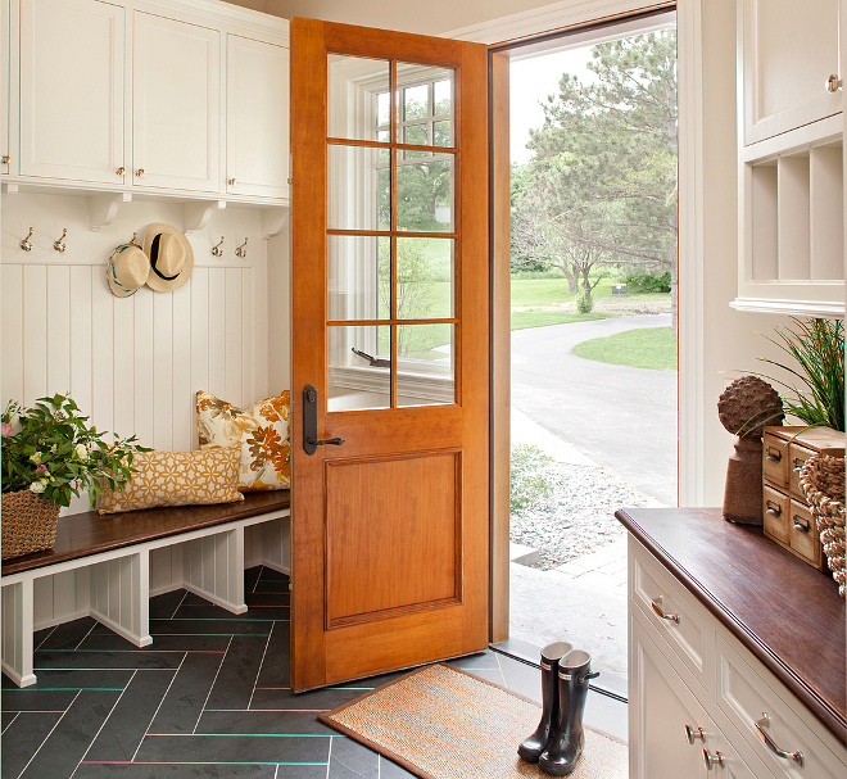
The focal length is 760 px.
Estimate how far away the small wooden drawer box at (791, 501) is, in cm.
157.1
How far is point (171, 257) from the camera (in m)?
3.334
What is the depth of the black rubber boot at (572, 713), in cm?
223.2
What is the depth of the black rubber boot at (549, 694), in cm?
228.1
